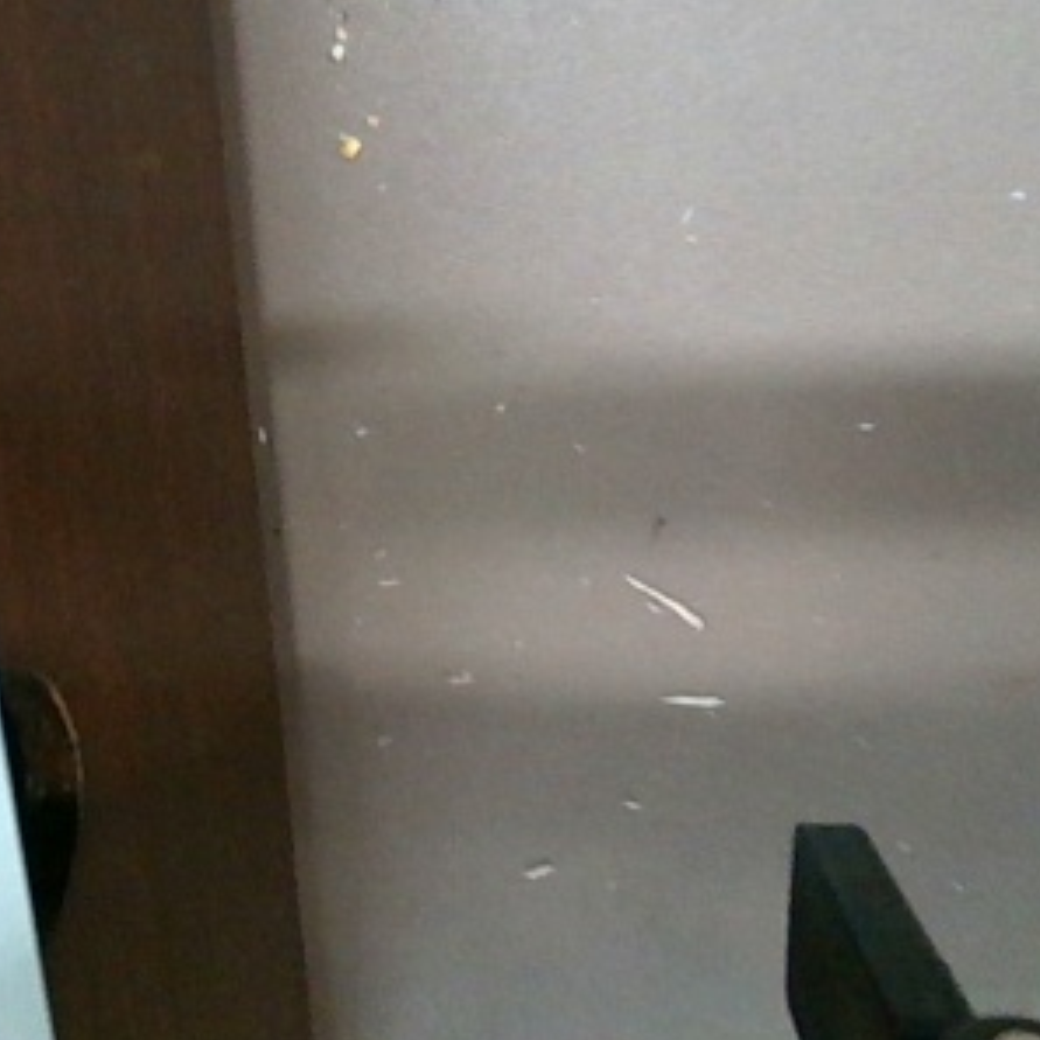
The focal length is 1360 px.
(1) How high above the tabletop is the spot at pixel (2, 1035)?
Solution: around 15.0 centimeters
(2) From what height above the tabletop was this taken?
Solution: around 25.0 centimeters
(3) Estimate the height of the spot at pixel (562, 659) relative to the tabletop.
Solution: around 0.0 centimeters
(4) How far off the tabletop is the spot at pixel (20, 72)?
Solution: around 8.5 centimeters
